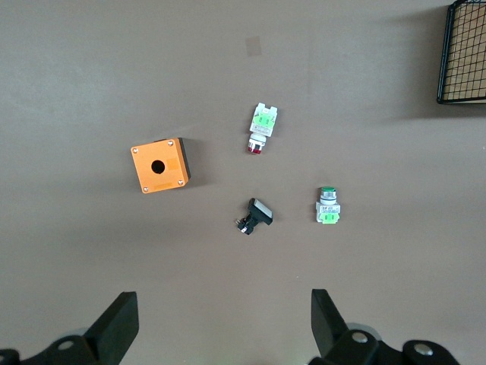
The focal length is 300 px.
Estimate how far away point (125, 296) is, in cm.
14.2
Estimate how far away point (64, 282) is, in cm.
57.7
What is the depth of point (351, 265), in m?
0.580
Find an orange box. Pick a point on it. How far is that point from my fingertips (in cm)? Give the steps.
Where the fingertips would meet: at (226, 297), depth: about 16.4 cm
Orange box: at (161, 160), depth: about 46.5 cm
Forward = object depth - fingertip depth = 46.5 - 16.4 = 30.1 cm
Right of the fingertips: about -12.3 cm
Down from the fingertips: about -10.3 cm
Total distance = sqrt(forward^2 + right^2 + down^2) = sqrt(30.1^2 + (-12.3)^2 + (-10.3)^2) = 34.1 cm
